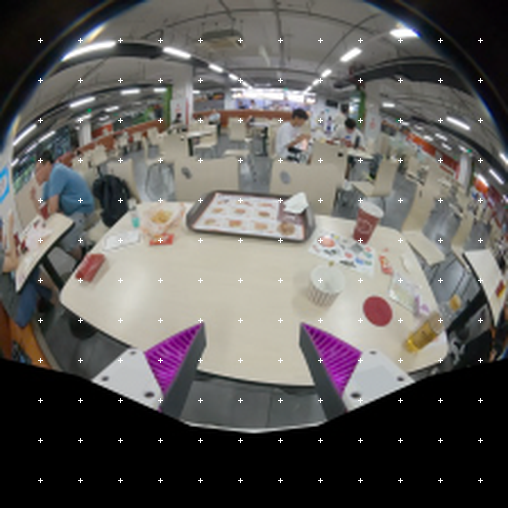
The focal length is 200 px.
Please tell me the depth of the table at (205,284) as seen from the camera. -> Looks like 460 mm.
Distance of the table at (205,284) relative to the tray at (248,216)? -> Just about 310 mm.
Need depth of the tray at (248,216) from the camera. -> It's roughly 676 mm from the lens.
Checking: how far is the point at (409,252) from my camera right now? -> 583 mm from the camera.
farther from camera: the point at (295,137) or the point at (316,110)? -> My answer is the point at (316,110).
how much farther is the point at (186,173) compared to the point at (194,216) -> Around 263 mm, I think.
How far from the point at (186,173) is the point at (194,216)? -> About 408 mm.
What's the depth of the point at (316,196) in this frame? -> The camera is 931 mm from the point at (316,196).
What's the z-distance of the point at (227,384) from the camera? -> Around 892 mm.
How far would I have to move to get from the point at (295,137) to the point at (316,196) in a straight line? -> The distance is about 1631 mm.
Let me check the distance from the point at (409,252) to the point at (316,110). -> About 7602 mm, straight-line.
